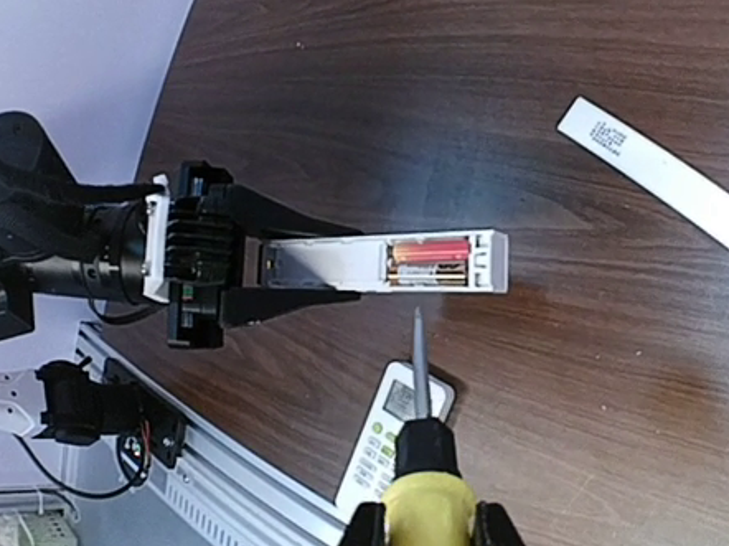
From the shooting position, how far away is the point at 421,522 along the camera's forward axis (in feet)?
0.283

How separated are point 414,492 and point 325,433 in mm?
391

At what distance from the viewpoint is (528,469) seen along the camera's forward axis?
359mm

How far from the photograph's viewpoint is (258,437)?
1.712ft

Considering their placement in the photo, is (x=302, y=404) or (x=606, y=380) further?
(x=302, y=404)

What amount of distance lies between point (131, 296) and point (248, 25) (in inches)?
17.85

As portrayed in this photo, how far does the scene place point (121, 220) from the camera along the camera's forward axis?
29.1cm

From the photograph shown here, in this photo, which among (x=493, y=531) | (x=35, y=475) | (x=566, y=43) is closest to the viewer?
(x=493, y=531)

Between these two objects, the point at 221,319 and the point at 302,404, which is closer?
the point at 221,319

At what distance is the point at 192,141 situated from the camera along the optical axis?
659 mm

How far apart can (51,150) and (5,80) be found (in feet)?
1.709

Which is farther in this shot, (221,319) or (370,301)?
(370,301)

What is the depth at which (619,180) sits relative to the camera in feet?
1.127

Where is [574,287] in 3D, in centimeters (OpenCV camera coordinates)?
(14.0, 1.1, 35.6)

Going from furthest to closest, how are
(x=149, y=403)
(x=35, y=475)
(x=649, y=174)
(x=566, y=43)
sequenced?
(x=35, y=475) → (x=149, y=403) → (x=566, y=43) → (x=649, y=174)

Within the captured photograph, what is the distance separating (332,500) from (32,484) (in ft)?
1.973

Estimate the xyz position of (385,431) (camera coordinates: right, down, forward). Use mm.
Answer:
(14, 120, 415)

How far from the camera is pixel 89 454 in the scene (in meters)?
0.738

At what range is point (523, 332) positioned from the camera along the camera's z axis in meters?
0.375

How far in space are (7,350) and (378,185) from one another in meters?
0.617

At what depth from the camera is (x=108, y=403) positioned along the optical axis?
1.940 ft

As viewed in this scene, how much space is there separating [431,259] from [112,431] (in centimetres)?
49.9

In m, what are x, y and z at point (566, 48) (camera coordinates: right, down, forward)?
(0.150, -0.168, 0.376)
